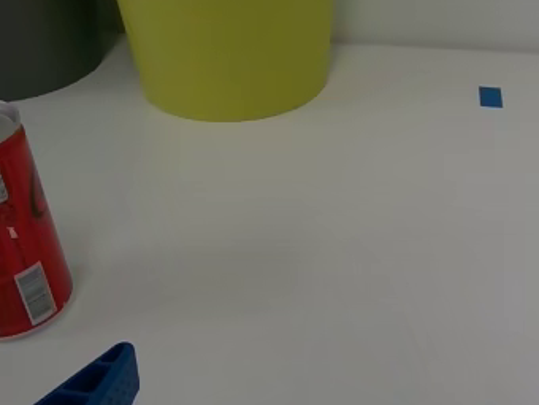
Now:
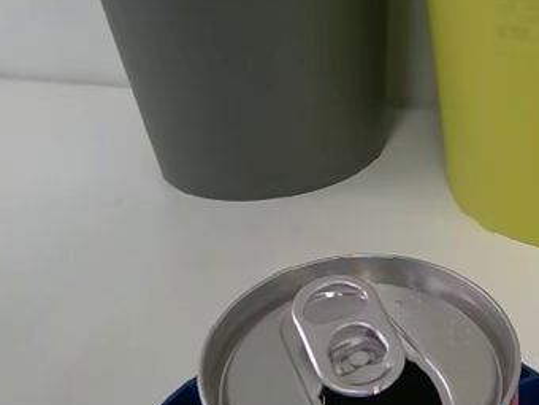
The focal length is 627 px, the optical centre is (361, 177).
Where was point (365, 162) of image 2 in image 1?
[83, 73]
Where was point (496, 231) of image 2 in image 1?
[167, 112]
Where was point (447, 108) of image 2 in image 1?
[128, 31]
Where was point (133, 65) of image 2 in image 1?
out of view
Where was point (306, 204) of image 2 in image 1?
[35, 103]
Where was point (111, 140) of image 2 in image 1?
out of view
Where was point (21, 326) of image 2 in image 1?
out of view
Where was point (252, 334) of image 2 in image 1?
out of view
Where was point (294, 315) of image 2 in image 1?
out of view
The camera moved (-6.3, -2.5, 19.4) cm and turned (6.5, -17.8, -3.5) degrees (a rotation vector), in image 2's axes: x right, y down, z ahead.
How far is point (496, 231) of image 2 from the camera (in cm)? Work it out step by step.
In image 1: (167, 112)
Lens distortion: small
With the camera's turn undone = (167, 112) rotated by (-6.5, 17.8, 3.5) degrees = (370, 180)
Parallax in x = 370 - 496 = -126 px
Pixels from centre = 370 - 361 = 9 px
Depth = (focal length * move right - pixels from centre * move ahead) / parallax = (627 * (-6.3) - 9 * 19.4) / (-126) = (-3950.1 - 174.6) / (-126) = -4124.7 / (-126) = 32.7 cm
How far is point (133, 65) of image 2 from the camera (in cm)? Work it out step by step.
In image 1: out of view, so can't triangulate
Depth ≈ 35.5 cm
